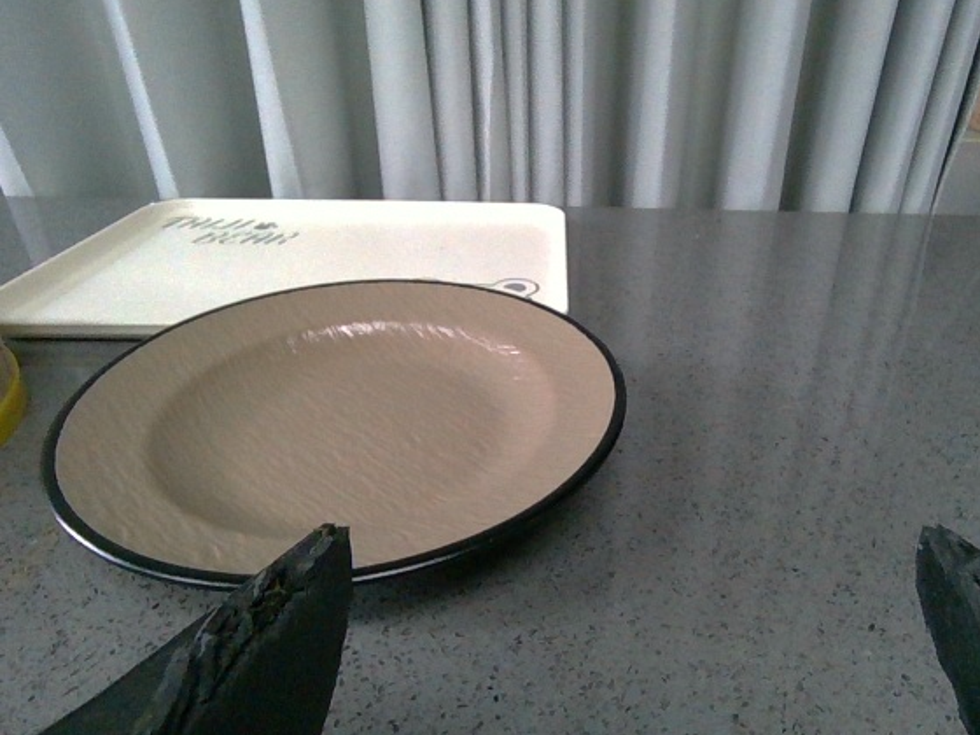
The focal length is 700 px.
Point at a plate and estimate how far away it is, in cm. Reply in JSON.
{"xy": [417, 415], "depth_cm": 32.5}
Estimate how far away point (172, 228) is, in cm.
62.4
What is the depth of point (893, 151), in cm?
68.4
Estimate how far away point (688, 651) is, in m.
0.24
